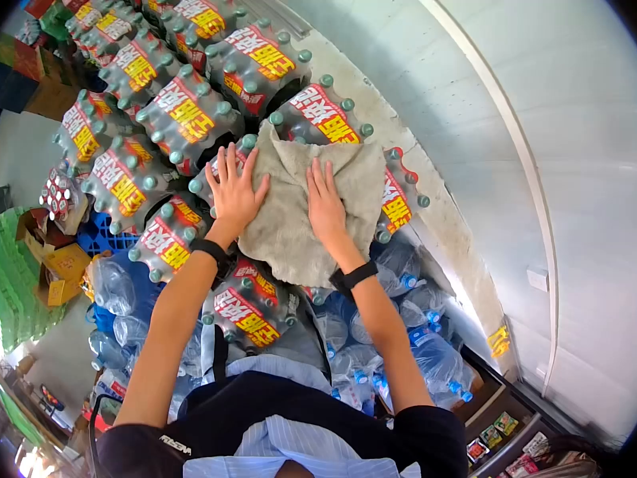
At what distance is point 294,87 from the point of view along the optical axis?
504 mm

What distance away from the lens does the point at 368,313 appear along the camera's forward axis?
402mm

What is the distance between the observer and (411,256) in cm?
105.2

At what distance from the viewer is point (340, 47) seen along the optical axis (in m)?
0.558

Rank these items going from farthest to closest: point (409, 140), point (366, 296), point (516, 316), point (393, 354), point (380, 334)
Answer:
1. point (516, 316)
2. point (409, 140)
3. point (366, 296)
4. point (380, 334)
5. point (393, 354)

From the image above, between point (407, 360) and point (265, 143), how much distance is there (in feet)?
1.447

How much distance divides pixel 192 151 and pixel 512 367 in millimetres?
2023

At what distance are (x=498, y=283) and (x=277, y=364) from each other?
1.021 metres

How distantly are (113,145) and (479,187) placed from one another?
0.927 meters

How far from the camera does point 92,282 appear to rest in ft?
2.142

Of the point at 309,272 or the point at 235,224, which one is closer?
the point at 235,224

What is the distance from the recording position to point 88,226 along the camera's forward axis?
0.967 m

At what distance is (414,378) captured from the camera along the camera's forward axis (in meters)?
0.280

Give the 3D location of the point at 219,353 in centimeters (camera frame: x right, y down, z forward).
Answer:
(-20.2, 23.8, 43.8)

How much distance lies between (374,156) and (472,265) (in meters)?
0.695

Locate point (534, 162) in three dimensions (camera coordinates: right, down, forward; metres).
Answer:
(0.459, -0.158, 0.348)

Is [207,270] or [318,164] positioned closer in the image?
[207,270]

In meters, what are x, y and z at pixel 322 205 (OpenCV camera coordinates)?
(0.007, -0.061, 0.452)

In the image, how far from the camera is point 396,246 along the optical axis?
106.1cm

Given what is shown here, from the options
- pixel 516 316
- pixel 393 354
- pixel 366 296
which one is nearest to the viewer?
pixel 393 354

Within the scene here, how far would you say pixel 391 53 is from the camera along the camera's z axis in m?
0.454

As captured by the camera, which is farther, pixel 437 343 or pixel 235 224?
pixel 437 343

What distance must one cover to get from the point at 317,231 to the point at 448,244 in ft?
1.950
